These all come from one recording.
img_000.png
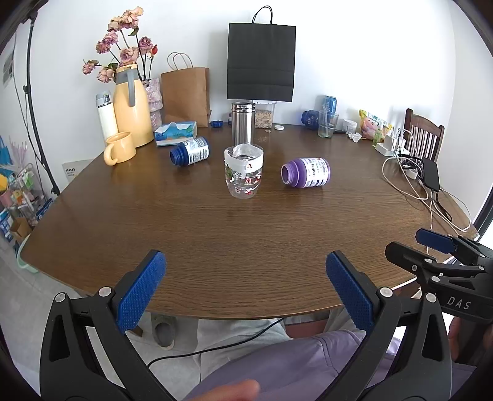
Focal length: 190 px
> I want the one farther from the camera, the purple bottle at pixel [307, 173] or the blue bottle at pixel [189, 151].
The blue bottle.
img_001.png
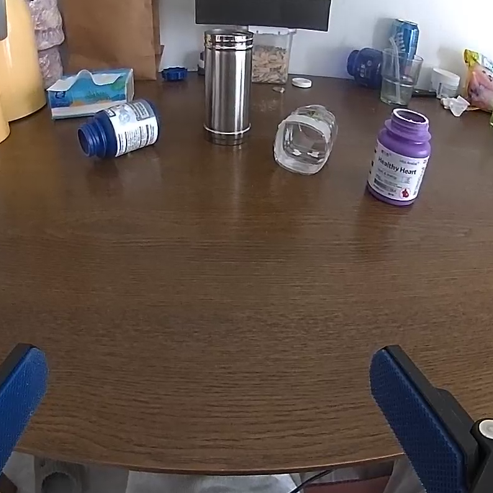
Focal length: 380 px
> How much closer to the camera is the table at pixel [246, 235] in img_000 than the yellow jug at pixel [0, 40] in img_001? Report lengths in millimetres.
207 mm.
